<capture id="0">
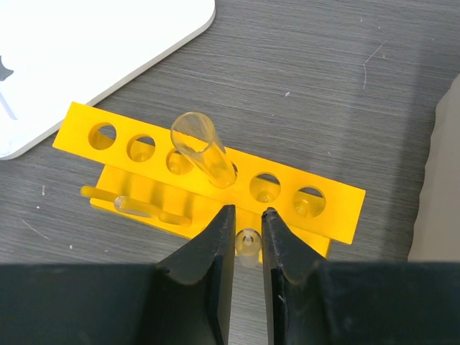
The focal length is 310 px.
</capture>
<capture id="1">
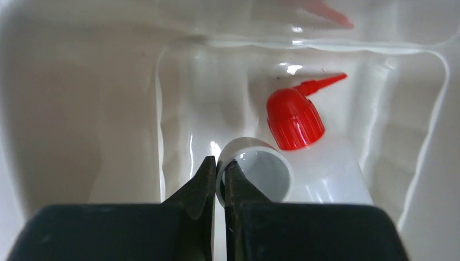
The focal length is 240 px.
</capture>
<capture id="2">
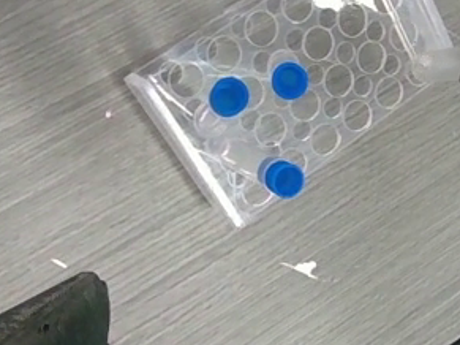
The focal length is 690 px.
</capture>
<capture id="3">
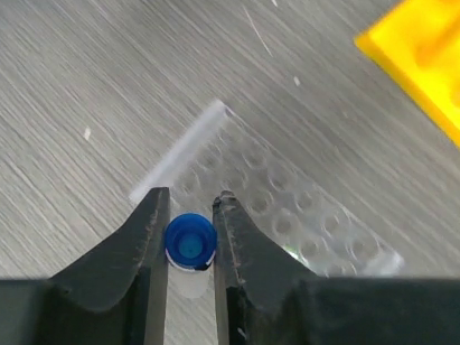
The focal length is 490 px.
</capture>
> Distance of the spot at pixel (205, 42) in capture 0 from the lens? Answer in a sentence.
The spot at pixel (205, 42) in capture 0 appears at a camera distance of 34.8 centimeters.
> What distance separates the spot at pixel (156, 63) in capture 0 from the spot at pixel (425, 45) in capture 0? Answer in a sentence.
The Euclidean distance from the spot at pixel (156, 63) in capture 0 to the spot at pixel (425, 45) in capture 0 measures 29.2 centimeters.
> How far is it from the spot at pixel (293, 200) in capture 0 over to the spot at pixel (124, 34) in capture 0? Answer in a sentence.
The spot at pixel (293, 200) in capture 0 and the spot at pixel (124, 34) in capture 0 are 27.4 centimeters apart.
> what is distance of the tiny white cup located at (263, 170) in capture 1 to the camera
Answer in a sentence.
The z-distance from the camera to the tiny white cup located at (263, 170) in capture 1 is 16.0 centimeters.
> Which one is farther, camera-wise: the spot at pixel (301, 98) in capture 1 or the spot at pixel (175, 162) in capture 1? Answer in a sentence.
Between the spot at pixel (301, 98) in capture 1 and the spot at pixel (175, 162) in capture 1, the greater distance from the camera belongs to the spot at pixel (175, 162) in capture 1.
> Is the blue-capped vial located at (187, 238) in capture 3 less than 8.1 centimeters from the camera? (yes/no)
No.
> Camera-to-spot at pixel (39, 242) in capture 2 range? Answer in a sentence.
The z-distance from the camera to the spot at pixel (39, 242) in capture 2 is 30.8 centimeters.
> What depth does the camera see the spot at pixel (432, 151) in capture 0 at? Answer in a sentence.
The spot at pixel (432, 151) in capture 0 lies at roughly 27.6 centimeters from the camera.
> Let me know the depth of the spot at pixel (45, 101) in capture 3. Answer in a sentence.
The spot at pixel (45, 101) in capture 3 has a depth from the camera of 31.2 centimeters.
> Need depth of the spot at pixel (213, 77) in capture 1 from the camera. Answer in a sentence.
From the look of it, the spot at pixel (213, 77) in capture 1 is 18.4 centimeters from the camera.
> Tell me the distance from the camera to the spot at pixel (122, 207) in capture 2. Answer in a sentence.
Relative to the camera, the spot at pixel (122, 207) in capture 2 sits at a depth of 31.7 centimeters.
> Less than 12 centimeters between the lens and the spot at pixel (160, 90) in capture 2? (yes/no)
No.
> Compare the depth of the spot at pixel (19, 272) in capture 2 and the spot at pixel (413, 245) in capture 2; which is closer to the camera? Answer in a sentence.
For the spot at pixel (19, 272) in capture 2 versus the spot at pixel (413, 245) in capture 2, closer to the camera is the spot at pixel (19, 272) in capture 2.
